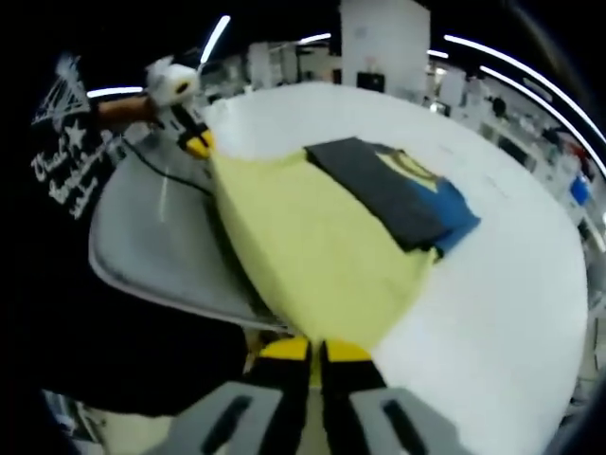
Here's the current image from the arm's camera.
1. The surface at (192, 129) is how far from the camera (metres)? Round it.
0.23 metres
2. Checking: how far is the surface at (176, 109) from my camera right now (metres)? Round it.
0.21 metres
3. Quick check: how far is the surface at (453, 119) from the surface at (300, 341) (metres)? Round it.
2.63 metres
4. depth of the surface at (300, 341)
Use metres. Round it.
0.11 metres
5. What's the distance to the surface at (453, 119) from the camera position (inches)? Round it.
59 inches
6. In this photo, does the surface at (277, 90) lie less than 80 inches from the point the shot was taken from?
yes
